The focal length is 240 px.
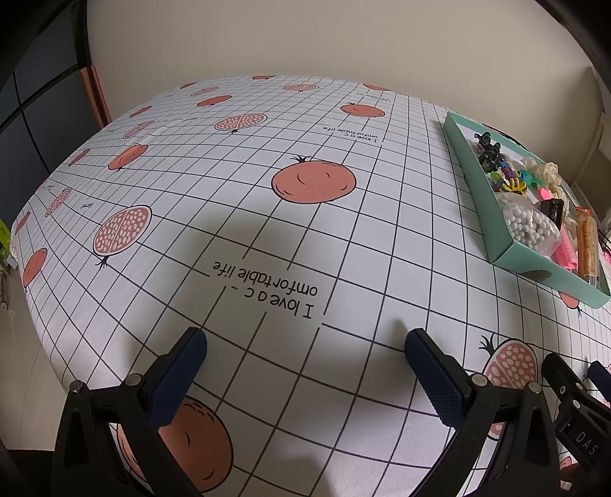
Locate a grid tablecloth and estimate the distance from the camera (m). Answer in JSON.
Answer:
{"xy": [306, 214], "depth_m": 0.163}

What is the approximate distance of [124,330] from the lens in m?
0.11

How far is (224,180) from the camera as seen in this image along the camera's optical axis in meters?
0.19

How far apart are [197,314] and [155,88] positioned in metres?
1.07

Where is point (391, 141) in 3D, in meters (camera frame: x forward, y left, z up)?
(0.238, -0.103, 0.143)

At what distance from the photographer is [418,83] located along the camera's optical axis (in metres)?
0.37

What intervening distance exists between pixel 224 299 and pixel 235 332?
21 millimetres

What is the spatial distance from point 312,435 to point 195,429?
55mm

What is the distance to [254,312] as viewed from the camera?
12.0 centimetres

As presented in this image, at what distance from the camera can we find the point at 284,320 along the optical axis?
0.384 feet

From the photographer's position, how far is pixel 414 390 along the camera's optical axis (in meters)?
0.09

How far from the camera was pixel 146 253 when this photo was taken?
14.2 centimetres

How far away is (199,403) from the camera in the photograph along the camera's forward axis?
0.09m

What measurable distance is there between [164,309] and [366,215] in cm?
14.8

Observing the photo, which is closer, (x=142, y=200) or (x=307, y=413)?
(x=307, y=413)

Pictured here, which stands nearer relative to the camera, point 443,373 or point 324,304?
point 443,373

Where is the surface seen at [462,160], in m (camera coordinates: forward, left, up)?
(0.205, -0.181, 0.117)

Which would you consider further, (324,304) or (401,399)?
(324,304)
